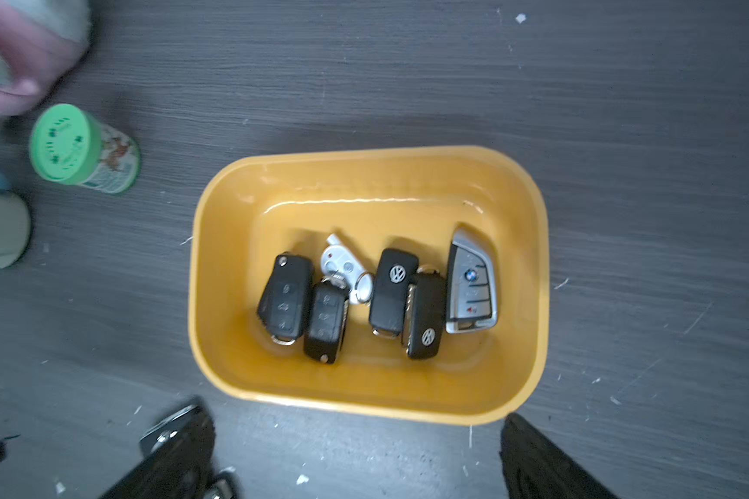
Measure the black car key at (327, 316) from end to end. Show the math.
True size ≈ 7.0 cm
Edge pixels: (319, 361), (336, 275)
Size in the image = √((336 - 319)² + (361 - 275)²) = 88 px
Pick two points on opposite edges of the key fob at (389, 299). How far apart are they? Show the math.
True size ≈ 6.9 cm
Edge pixels: (381, 336), (401, 250)
Size in the image = √((401 - 381)² + (336 - 250)²) = 88 px
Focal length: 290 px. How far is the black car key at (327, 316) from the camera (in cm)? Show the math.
Depth = focal length × true size / size in the image = 290 × 7.0 / 88 = 23.1 cm
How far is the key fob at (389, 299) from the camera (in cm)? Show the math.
Depth = focal length × true size / size in the image = 290 × 6.9 / 88 = 22.7 cm
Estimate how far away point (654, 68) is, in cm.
22.5
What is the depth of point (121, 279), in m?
0.321
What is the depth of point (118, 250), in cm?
32.4
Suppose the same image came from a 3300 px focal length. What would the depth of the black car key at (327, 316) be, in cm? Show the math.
Depth = focal length × true size / size in the image = 3300 × 7.0 / 88 = 262.5 cm
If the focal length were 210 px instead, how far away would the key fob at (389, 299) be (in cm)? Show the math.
Depth = focal length × true size / size in the image = 210 × 6.9 / 88 = 16.5 cm
